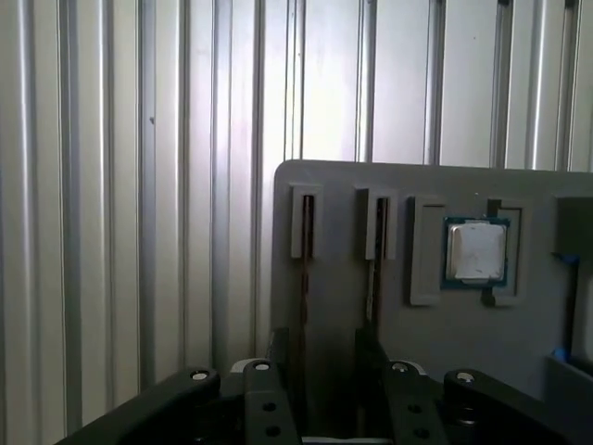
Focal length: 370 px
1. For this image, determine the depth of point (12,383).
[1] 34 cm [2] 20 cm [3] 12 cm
2
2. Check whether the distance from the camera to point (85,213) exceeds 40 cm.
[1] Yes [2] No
2
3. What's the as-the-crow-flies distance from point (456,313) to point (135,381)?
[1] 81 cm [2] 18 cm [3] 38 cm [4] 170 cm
2
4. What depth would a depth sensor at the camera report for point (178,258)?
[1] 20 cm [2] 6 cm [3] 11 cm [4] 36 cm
1
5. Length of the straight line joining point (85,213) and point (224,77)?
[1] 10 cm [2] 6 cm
1
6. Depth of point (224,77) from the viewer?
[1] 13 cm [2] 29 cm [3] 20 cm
3
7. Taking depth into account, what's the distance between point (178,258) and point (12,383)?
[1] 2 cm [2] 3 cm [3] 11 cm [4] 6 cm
3
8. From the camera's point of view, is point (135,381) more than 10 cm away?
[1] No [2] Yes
2
